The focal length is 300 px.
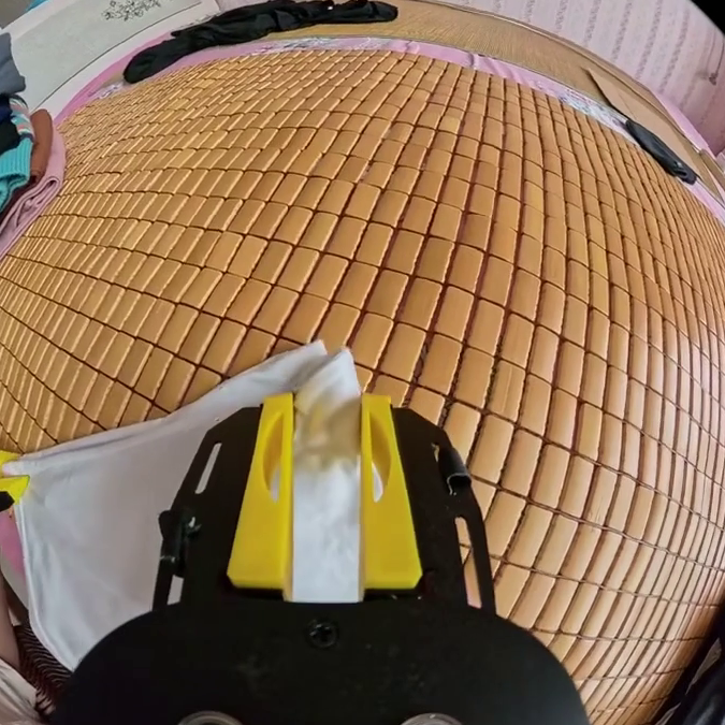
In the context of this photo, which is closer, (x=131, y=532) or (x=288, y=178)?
(x=131, y=532)

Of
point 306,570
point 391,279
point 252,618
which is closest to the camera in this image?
point 252,618

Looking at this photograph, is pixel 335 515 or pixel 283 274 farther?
pixel 283 274

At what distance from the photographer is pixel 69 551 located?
0.132m

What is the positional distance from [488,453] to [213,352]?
0.185 metres

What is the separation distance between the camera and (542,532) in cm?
14.7

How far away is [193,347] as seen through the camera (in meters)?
0.188

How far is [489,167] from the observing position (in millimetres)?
243

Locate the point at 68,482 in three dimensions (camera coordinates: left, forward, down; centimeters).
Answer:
(23.0, 15.1, 8.8)

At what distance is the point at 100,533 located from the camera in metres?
0.141

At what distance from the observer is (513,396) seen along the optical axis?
174 millimetres

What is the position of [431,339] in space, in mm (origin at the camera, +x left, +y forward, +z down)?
(-43, 187, -14)

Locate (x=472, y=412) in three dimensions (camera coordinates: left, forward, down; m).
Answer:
(-0.065, 0.171, 0.028)

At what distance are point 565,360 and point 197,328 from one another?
25.6cm

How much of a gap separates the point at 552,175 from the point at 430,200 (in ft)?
0.502

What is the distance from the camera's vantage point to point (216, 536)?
57mm

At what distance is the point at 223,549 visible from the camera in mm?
55

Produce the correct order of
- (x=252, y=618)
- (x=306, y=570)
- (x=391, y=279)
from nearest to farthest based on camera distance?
(x=252, y=618) → (x=306, y=570) → (x=391, y=279)

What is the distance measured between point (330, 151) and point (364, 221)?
0.333 feet

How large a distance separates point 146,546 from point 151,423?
8.5 cm

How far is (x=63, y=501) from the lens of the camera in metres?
0.145

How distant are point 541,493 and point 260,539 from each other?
0.551 ft
